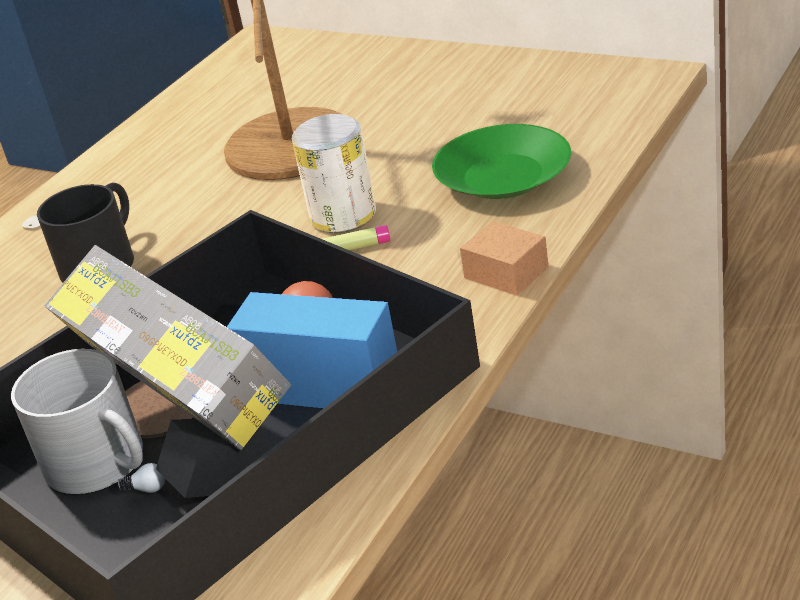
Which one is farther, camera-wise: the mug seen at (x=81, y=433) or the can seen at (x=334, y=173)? The can
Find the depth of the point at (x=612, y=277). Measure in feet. About 6.2 ft
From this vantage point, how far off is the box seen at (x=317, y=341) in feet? About 3.7 ft
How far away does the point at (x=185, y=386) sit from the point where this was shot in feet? About 3.4 ft
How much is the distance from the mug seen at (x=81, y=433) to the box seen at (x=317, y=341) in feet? About 0.7 ft
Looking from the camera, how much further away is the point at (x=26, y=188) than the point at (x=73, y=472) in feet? About 6.3 ft
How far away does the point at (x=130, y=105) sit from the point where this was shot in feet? About 10.5 ft
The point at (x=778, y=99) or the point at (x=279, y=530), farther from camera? The point at (x=778, y=99)
